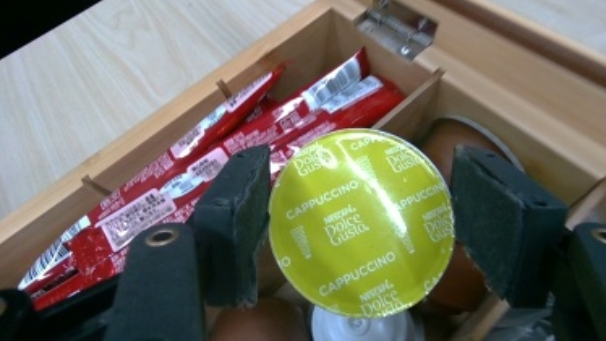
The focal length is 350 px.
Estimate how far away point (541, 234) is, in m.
0.068
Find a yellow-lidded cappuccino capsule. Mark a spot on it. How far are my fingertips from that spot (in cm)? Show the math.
Where the fingertips would meet: at (357, 166), depth ≈ 11.2 cm
Yellow-lidded cappuccino capsule: at (362, 223), depth ≈ 8.5 cm
Forward = object depth - fingertip depth = 8.5 - 11.2 = -2.7 cm
Right of the fingertips ≈ -0.1 cm
Down from the fingertips ≈ 1.2 cm
Distance = √(forward² + right² + down²) = √((-2.7)² + (-0.1)² + 1.2²) = 3.0 cm
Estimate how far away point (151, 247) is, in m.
0.061
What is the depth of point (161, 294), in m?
0.051
